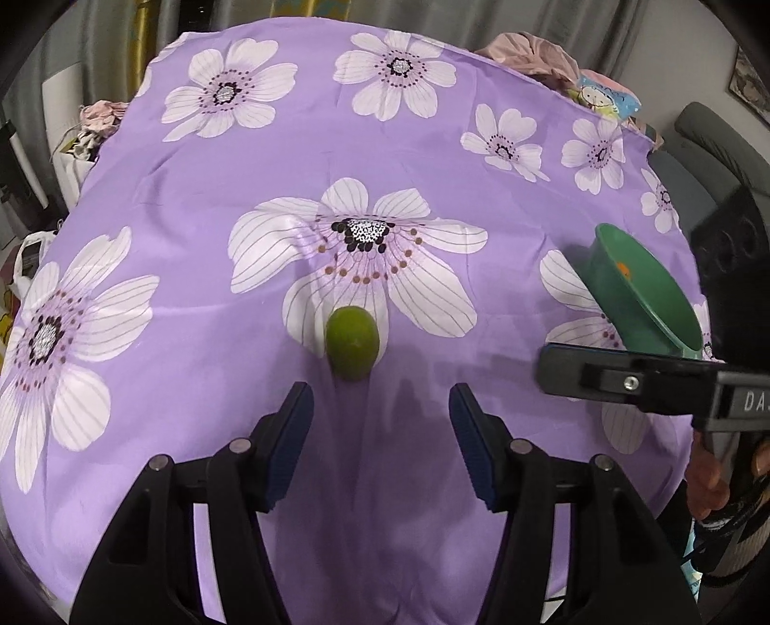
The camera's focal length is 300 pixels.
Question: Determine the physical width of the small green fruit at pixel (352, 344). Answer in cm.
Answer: About 3.3 centimeters, judging by the image.

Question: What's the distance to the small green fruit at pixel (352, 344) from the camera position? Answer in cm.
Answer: Its depth is about 16.9 centimeters.

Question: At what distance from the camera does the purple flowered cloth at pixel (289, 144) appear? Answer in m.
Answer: Its depth is about 0.359 meters.

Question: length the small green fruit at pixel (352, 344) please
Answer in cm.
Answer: 4.7 centimeters, roughly.

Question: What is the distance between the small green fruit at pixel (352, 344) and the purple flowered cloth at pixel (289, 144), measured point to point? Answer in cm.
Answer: roughly 34.5 centimeters

